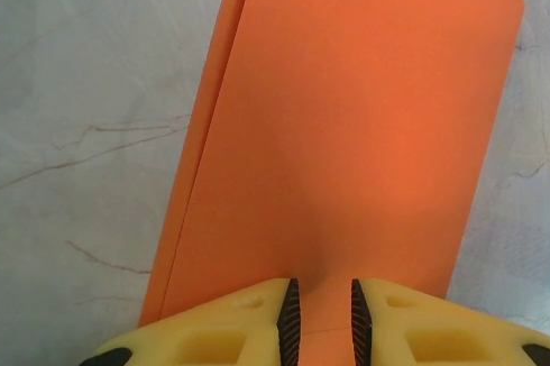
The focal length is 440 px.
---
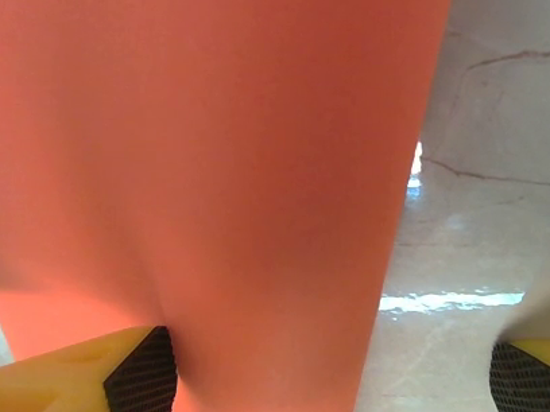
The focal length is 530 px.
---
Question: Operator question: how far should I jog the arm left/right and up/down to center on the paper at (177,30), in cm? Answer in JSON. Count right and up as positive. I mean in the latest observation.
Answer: {"right_cm": -2.2, "up_cm": 5.7}

